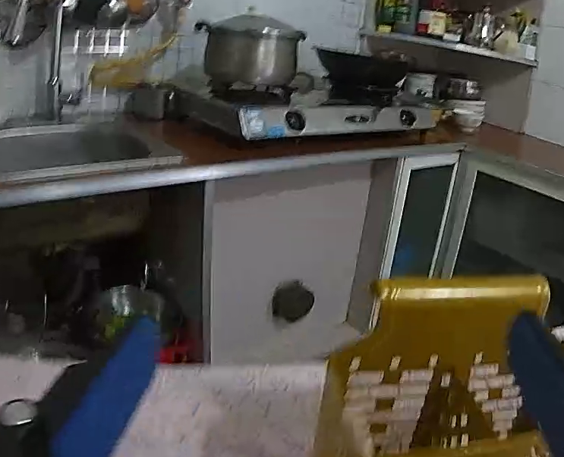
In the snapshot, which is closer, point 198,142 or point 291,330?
point 198,142

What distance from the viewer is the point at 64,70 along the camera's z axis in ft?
3.628

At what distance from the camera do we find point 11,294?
1178mm

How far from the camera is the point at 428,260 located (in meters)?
1.570

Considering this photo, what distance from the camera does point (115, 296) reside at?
1152 millimetres

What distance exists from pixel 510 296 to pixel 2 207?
2.740ft

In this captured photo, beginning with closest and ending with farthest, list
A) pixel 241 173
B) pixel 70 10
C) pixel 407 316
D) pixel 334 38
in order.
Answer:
1. pixel 407 316
2. pixel 241 173
3. pixel 70 10
4. pixel 334 38

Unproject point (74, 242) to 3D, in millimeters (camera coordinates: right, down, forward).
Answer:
(-417, 34, 877)

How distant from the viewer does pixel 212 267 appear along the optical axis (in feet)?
3.326

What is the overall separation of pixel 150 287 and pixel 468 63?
1.636 m

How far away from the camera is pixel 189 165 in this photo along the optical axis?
0.885m

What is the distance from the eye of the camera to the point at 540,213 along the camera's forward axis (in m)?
1.281

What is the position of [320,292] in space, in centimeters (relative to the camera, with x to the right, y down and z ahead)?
(11.3, 18.9, 138.1)

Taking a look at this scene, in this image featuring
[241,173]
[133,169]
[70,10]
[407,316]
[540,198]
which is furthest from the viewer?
[540,198]

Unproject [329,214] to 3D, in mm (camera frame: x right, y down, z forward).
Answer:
(129, -39, 1266)

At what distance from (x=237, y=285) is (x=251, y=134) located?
1.231 feet

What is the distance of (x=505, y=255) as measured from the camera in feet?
4.649

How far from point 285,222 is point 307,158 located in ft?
0.675

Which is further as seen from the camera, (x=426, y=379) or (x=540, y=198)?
(x=540, y=198)

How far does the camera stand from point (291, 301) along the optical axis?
1.297 meters

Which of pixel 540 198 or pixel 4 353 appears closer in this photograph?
pixel 4 353

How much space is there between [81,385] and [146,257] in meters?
1.239

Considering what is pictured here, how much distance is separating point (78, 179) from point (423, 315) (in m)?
0.681
